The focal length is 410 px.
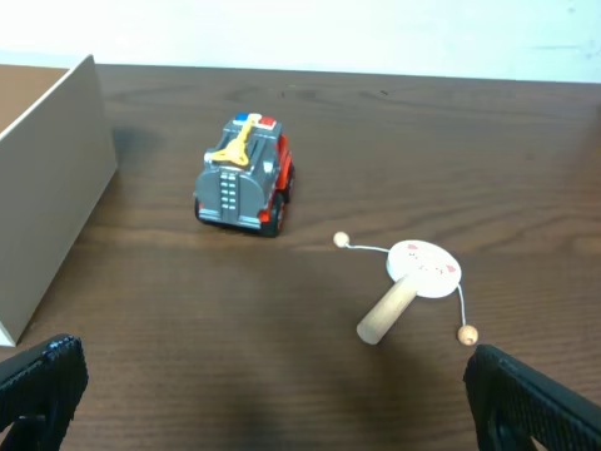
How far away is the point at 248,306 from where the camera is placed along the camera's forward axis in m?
0.256

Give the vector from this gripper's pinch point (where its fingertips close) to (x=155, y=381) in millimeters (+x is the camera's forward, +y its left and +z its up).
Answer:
(118, 71, -49)

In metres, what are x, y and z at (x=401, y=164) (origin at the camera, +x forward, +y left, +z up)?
(0.401, -0.097, 0.059)

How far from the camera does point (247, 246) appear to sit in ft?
0.971

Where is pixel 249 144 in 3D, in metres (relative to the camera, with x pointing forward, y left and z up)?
(0.276, 0.035, 0.055)

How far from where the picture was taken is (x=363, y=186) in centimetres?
36.7

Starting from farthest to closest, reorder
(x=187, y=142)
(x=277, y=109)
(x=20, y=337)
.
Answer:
(x=277, y=109), (x=187, y=142), (x=20, y=337)

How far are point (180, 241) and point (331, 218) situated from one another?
0.119m

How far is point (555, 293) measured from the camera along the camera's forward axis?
0.959 feet

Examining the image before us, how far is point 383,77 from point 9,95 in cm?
44.8

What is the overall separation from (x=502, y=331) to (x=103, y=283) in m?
0.257

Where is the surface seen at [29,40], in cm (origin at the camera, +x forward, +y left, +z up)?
(50.6, 35.7, 24.4)

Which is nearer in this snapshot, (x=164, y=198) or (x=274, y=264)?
(x=274, y=264)

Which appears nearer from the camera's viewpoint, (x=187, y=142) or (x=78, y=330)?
(x=78, y=330)

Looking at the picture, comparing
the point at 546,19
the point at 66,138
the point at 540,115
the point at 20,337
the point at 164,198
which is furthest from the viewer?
the point at 546,19

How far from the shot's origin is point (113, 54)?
52.9cm

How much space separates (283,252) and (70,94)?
17.9cm

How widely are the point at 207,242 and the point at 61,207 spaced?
100mm

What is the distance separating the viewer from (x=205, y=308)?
251 mm

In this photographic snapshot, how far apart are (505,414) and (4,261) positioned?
23.1 cm

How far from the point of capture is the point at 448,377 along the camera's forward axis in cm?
23.4

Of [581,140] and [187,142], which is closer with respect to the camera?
[187,142]

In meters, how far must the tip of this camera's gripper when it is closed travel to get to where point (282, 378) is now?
0.137

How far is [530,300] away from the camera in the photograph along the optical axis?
286 millimetres

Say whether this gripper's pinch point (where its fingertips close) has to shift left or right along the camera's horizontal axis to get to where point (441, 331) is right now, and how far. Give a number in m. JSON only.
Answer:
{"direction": "right", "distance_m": 0.094}

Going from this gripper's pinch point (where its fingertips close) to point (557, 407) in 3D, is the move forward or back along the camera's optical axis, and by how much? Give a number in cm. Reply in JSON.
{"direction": "back", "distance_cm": 2.6}

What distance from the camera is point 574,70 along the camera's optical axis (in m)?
0.608
